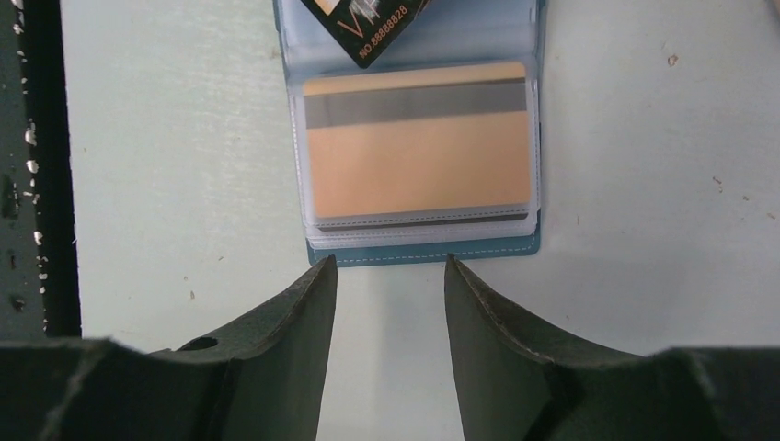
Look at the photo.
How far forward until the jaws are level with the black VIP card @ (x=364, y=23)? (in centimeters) 5.9
